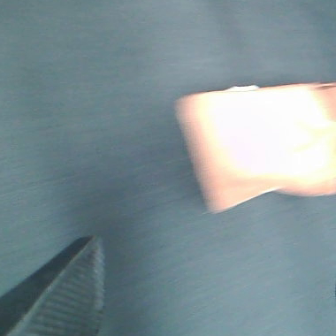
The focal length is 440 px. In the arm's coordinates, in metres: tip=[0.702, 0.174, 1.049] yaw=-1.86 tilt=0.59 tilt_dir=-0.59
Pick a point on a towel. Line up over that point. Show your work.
Towel: at (277, 144)
Going straight down, the gripper lands at: (150, 246)
Error right in the image ~ 0.126 m
Error up in the image ~ 0.106 m
Image right, in the arm's axes = (cos(yaw), sin(yaw)) = (cos(-1.86), sin(-1.86)) = (-0.285, -0.958)
Image up, in the arm's axes = (-sin(yaw), cos(yaw)) = (0.958, -0.285)
Move = error right * image right + error up * image up = 0.126 * (-0.285, -0.958) + 0.106 * (0.958, -0.285) = (0.066, -0.151) m
New position = tip + move = (0.702, 0.174) + (0.066, -0.151) = (0.768, 0.023) m
Distance to move = sqrt(0.066**2 + (-0.151)**2) = 0.165 m
Already lined up (within 0.02 m)? 0.165 >= 0.02, so no
